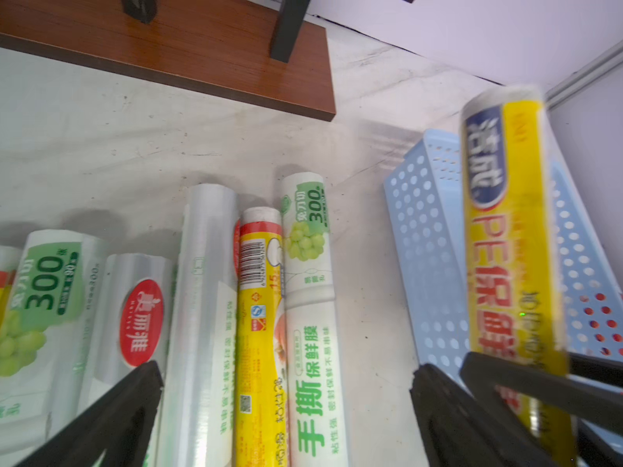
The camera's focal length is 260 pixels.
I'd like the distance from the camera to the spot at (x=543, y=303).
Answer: 14.3 cm
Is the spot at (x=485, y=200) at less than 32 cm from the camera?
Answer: yep
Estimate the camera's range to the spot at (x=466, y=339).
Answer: 24.7 cm
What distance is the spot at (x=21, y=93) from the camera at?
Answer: 21.5 cm
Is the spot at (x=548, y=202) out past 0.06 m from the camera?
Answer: yep
